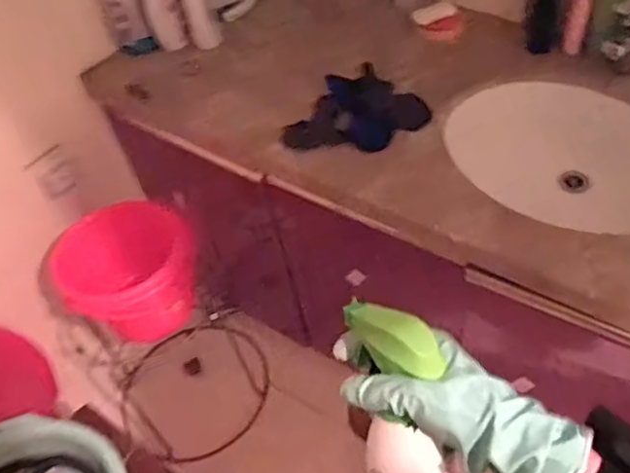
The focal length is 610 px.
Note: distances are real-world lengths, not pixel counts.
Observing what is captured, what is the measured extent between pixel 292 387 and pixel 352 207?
76.1cm

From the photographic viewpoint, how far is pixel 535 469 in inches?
14.89

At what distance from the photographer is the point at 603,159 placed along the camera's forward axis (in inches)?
43.46

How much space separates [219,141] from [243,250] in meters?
0.478

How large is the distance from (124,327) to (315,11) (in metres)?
0.753

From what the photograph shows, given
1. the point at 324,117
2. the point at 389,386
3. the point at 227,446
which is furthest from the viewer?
the point at 227,446

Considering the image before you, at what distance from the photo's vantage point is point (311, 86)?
3.995ft

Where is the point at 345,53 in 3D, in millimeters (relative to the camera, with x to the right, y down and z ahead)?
(65, -371, 1229)

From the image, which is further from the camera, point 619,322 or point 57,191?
point 57,191

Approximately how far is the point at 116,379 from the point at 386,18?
1.097 meters

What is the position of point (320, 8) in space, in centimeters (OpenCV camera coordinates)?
(1.5, -50.1, 133.8)

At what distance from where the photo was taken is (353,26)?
1.255 meters

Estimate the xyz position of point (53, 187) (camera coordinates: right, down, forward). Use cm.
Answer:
(-52.5, -10.5, 136.3)

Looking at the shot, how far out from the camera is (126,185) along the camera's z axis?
4.769 feet

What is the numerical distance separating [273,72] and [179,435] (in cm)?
92.7

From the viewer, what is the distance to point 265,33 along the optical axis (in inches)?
50.70

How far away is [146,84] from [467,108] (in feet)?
2.105

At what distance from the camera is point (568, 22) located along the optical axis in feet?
3.573

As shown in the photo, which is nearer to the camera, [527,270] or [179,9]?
[527,270]

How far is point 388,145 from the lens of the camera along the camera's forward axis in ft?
3.288

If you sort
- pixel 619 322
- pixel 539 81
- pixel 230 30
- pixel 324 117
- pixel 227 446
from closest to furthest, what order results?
pixel 619 322 → pixel 324 117 → pixel 539 81 → pixel 230 30 → pixel 227 446

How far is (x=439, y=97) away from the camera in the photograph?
4.147ft
